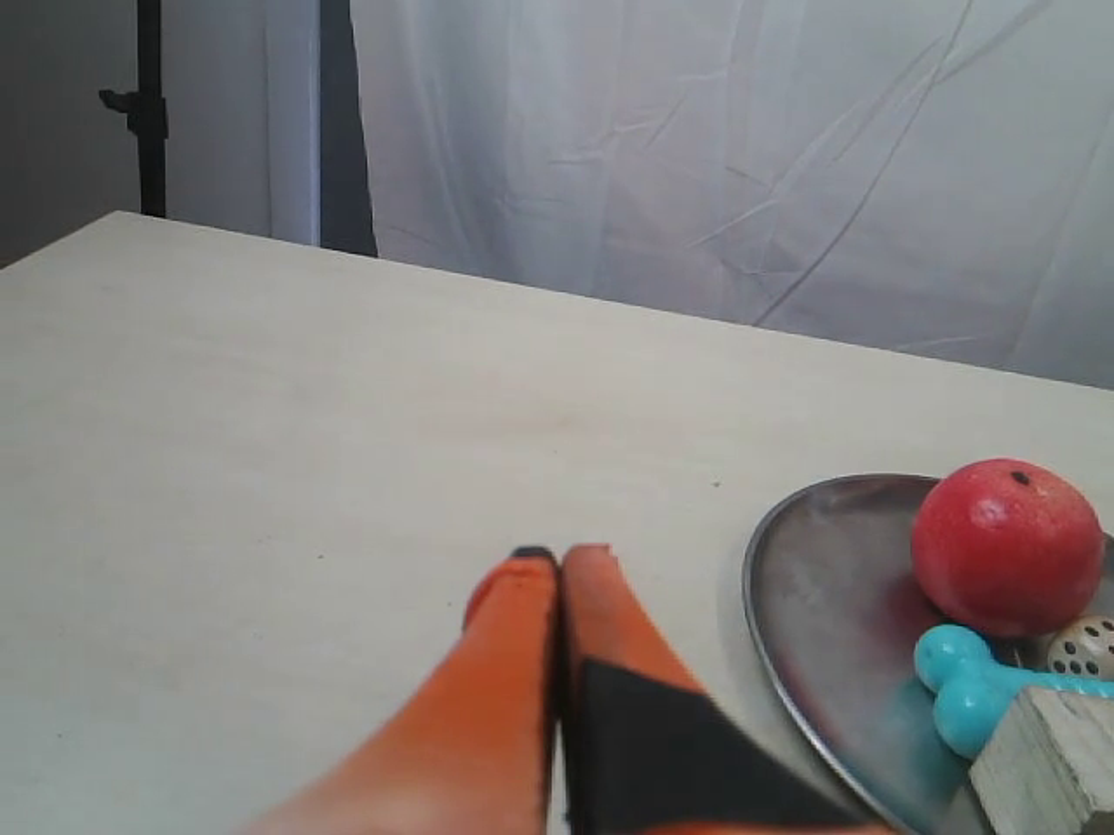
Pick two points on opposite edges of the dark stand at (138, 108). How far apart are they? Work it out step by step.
Real span ≈ 5.3 cm
Edges: (113, 110), (166, 107)
Span in the image = √((166 - 113)² + (110 - 107)²) = 53 px
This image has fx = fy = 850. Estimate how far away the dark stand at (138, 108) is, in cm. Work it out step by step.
Depth = focal length · real span / span in the image = 850 · 5.3 / 53 = 85.0 cm
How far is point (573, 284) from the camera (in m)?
0.861
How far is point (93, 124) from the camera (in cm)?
96.7
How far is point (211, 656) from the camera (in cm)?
34.5
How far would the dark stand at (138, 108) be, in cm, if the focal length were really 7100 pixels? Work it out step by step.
Depth = focal length · real span / span in the image = 7100 · 5.3 / 53 = 710.0 cm
